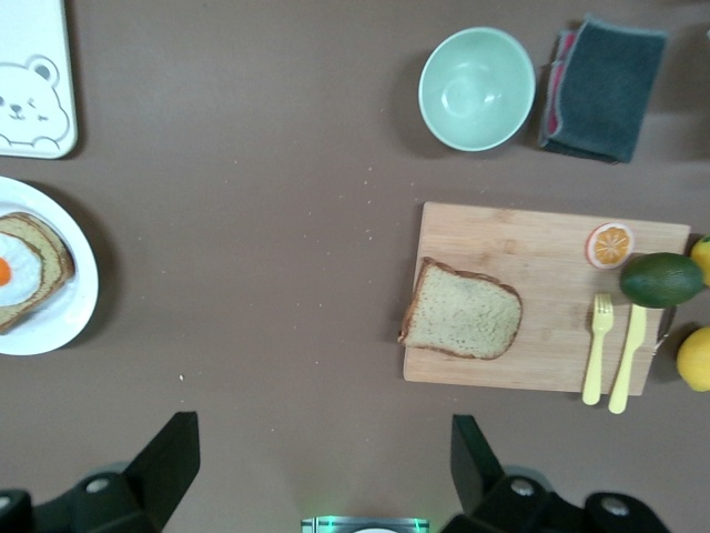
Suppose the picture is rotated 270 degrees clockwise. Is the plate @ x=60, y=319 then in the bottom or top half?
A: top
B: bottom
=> B
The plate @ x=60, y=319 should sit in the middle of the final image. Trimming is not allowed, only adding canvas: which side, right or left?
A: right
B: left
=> B
